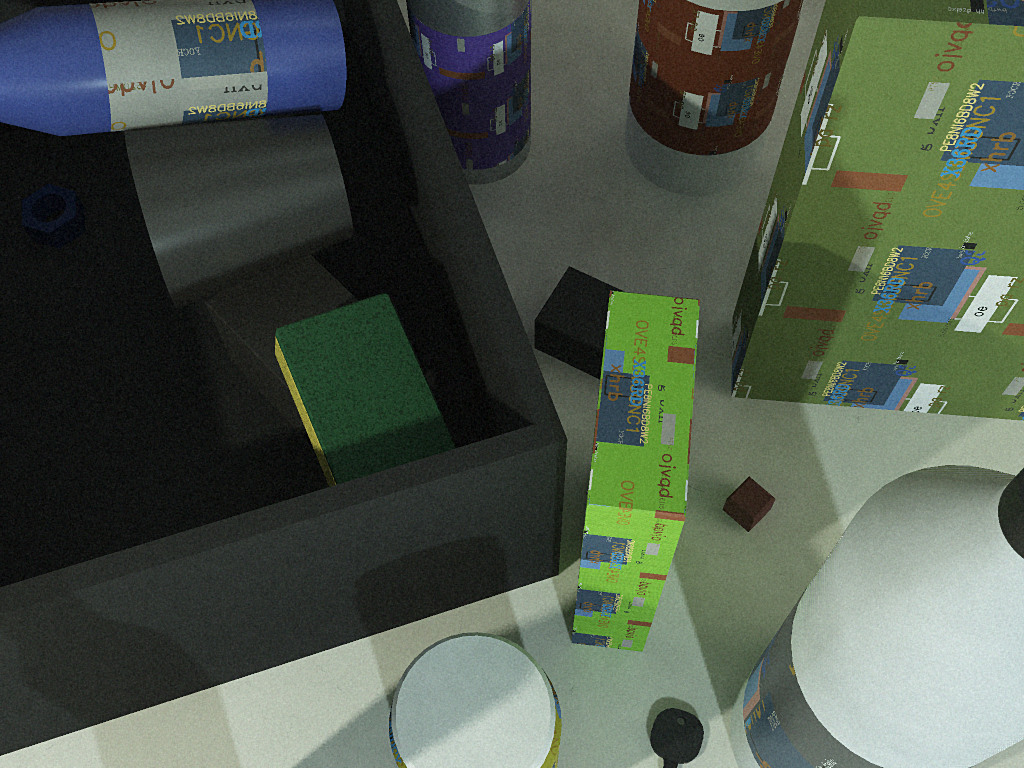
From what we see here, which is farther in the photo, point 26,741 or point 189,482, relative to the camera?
point 189,482

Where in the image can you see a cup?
[237,198]

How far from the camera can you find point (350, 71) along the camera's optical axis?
2.571 feet

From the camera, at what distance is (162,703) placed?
0.597m

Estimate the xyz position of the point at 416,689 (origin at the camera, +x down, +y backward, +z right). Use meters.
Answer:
(0.123, -0.479, -0.039)

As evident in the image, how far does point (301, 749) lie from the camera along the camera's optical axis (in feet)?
1.922

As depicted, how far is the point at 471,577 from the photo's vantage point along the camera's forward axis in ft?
1.913

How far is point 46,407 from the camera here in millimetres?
672

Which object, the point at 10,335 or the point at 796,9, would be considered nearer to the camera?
the point at 796,9

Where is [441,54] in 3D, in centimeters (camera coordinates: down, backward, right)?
(-17.9, -64.6, -3.8)

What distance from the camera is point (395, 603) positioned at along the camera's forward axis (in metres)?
0.580

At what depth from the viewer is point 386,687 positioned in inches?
23.59

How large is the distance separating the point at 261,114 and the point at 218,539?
0.802 feet

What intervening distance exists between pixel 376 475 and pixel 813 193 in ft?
0.713

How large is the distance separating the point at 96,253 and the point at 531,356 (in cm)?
35.2

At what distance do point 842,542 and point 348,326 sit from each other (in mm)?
279

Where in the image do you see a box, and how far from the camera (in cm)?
(636, 467), 44.6 cm

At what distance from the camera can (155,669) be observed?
1.808 feet

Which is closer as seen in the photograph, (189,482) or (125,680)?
(125,680)
